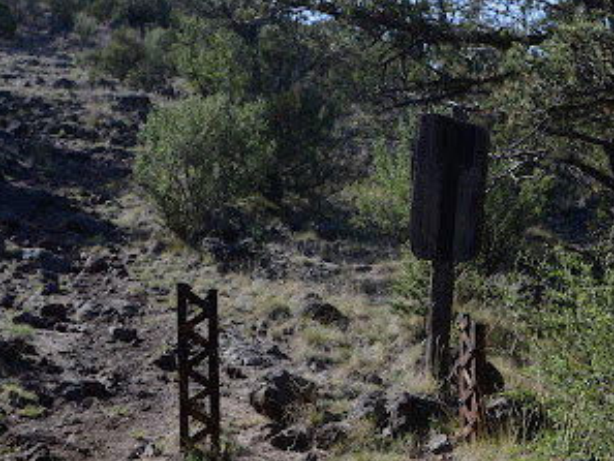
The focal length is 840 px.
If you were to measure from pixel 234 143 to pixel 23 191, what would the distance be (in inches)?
265

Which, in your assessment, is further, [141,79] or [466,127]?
[141,79]

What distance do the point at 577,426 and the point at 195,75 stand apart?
2651 cm

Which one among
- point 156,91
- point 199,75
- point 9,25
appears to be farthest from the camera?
point 9,25

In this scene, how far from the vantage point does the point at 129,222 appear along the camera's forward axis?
2294cm

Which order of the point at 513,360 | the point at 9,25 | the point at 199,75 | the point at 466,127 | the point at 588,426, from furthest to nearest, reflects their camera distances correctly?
1. the point at 9,25
2. the point at 199,75
3. the point at 513,360
4. the point at 466,127
5. the point at 588,426

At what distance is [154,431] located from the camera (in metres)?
9.40

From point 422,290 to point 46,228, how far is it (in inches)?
446

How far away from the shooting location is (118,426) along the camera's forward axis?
9.59 meters

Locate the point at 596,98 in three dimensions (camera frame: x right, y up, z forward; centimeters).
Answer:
(226, 104, 633)

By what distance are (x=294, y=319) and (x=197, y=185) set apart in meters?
7.26

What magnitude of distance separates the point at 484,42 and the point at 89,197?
1806 cm

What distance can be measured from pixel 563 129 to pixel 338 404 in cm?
441

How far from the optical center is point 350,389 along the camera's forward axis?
35.2 ft

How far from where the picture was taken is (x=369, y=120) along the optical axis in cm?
1379

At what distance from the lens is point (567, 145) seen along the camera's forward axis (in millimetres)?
10119

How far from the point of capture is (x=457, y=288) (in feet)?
52.0

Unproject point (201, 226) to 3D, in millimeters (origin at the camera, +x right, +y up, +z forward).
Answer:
(-2504, 110, 20945)

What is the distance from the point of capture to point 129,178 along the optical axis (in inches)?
1104

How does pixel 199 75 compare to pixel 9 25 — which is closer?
pixel 199 75

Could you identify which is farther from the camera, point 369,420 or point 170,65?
point 170,65

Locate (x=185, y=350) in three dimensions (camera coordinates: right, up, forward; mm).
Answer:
(-1130, -1131, 8231)

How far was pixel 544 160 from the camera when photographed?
10.6 meters
